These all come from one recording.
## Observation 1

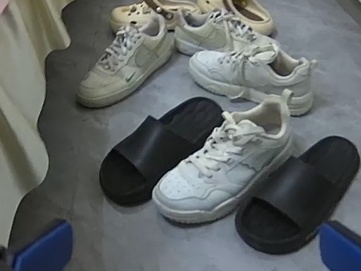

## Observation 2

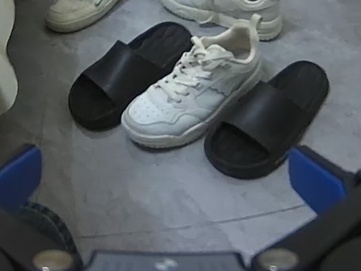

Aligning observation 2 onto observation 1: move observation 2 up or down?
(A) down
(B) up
(A)
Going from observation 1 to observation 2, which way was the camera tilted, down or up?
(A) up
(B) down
(B)
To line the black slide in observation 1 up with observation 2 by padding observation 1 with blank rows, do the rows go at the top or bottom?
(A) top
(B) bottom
(B)
